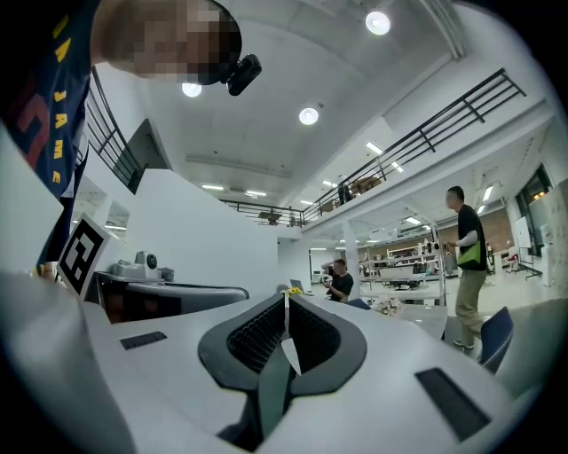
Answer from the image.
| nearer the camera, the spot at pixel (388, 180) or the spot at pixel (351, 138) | the spot at pixel (388, 180) |
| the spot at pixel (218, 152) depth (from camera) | 4.40 m |
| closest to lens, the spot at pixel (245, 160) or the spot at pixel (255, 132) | the spot at pixel (255, 132) |
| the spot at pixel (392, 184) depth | 2.25 m |
